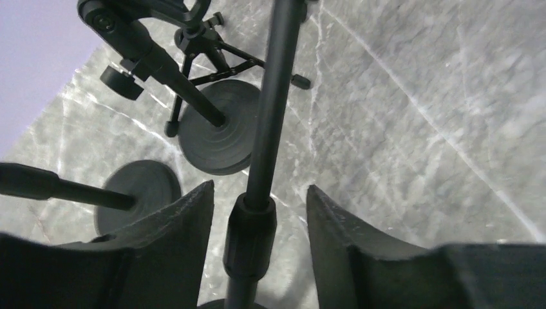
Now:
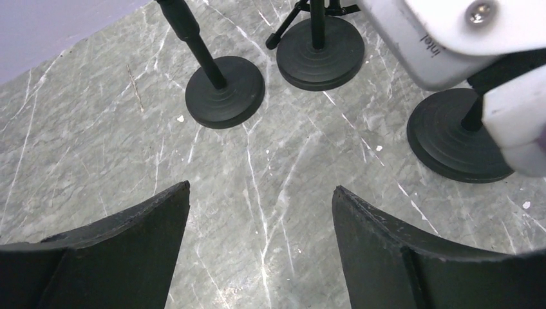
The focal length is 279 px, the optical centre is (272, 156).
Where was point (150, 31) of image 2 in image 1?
[44, 153]
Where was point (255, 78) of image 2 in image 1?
[162, 182]
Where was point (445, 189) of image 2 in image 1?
hidden
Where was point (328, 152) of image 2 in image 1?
hidden
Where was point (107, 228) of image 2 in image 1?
on the gripper
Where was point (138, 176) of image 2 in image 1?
out of view
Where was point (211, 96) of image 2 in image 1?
[122, 220]
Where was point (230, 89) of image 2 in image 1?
[140, 205]
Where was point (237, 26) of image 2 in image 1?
[133, 119]
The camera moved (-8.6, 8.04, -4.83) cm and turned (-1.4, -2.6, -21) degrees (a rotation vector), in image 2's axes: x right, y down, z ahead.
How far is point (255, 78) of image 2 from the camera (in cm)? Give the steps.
Match in image 1: (162, 182)
Lens distortion: small
With the camera's turn undone = (162, 182) rotated by (1.4, 2.6, 21) degrees = (175, 137)
Parallax in x = 175 − 255 = -80 px
Pixels from centre = 175 − 272 = -97 px
Depth = (focal length × move right − pixels from centre × move ahead) / parallax = (279 × (-8.6) − (-97) × (-4.83)) / (-80) = (-2399.4 − 468.51) / (-80) = -2867.91 / (-80) = 35.8 cm
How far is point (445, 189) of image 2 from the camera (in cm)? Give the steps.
Match in image 1: hidden, so can't triangulate
Estimated depth ≈ 28.1 cm
